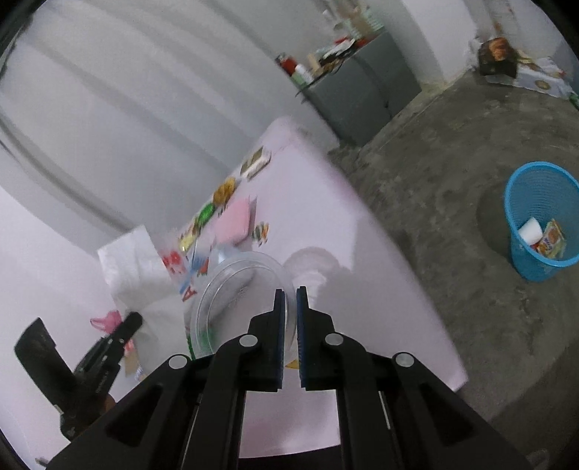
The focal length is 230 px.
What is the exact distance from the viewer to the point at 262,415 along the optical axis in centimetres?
17.9

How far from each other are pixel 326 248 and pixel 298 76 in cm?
99.2

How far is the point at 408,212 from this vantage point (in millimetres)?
712

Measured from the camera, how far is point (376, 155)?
3.114 ft

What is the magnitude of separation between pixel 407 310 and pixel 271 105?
3.490 ft

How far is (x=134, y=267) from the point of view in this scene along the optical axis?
0.192 m

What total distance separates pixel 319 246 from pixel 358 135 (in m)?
0.942

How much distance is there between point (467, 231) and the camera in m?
0.528

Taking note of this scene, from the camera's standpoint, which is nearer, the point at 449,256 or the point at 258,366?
the point at 258,366

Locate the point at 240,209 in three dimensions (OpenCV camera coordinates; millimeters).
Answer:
(-97, -51, 451)

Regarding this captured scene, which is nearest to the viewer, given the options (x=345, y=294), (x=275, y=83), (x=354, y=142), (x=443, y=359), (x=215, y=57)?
(x=443, y=359)

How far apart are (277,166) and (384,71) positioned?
2.865ft

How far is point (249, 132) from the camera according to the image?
1.018 metres

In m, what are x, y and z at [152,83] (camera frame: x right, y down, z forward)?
(-0.639, -0.715, 0.752)

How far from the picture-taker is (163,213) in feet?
3.767

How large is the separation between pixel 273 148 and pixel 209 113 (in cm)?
65.6

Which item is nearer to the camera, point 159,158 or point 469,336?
point 469,336

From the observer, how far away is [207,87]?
830mm

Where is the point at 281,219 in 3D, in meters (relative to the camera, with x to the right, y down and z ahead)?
(-0.011, -0.022, 0.331)

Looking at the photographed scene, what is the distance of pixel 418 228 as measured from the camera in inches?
25.99

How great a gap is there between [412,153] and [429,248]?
44.1 centimetres

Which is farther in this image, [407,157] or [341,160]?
[341,160]

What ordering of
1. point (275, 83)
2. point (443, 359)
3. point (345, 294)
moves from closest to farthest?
point (443, 359)
point (345, 294)
point (275, 83)
